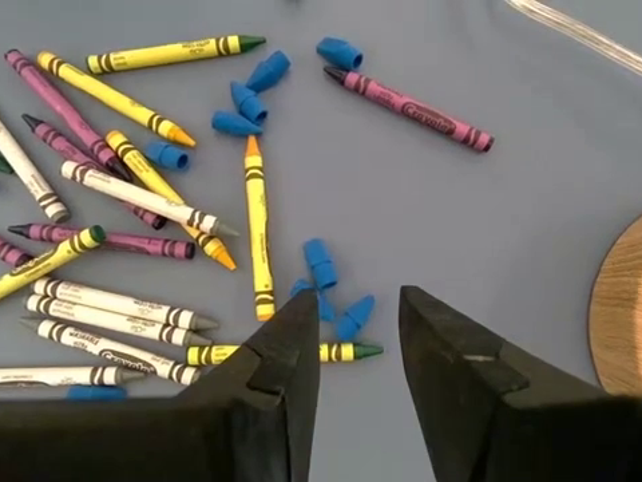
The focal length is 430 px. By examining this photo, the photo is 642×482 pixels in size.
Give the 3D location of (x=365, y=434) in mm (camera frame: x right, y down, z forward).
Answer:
(21, 90, 202)

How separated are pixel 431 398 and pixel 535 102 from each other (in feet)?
0.633

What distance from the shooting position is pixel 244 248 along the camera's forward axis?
0.213 m

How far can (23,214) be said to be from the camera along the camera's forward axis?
214mm

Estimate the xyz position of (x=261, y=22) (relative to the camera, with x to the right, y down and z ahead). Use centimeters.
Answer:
(-3.1, -11.5, 22.7)

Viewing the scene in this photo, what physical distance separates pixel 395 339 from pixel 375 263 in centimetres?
3.7

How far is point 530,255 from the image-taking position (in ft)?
0.700

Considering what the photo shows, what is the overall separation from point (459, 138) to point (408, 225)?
0.163 feet

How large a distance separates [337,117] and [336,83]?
1.8 cm

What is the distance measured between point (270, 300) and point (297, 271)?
0.019 meters

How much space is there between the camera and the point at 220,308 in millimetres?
209

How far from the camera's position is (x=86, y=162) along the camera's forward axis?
0.210 meters

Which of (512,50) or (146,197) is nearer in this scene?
(146,197)

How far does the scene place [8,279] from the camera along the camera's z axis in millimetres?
199

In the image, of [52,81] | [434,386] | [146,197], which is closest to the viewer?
[434,386]

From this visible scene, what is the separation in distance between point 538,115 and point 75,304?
0.246 metres

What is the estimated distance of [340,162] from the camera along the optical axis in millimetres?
218

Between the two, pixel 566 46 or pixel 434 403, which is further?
pixel 566 46

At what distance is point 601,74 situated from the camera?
0.225m

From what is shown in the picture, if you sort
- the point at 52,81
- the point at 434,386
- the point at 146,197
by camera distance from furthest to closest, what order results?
the point at 52,81, the point at 146,197, the point at 434,386

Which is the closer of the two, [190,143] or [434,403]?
[434,403]

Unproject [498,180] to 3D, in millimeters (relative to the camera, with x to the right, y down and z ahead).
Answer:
(88, -30, 218)

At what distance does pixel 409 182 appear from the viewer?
0.217 meters
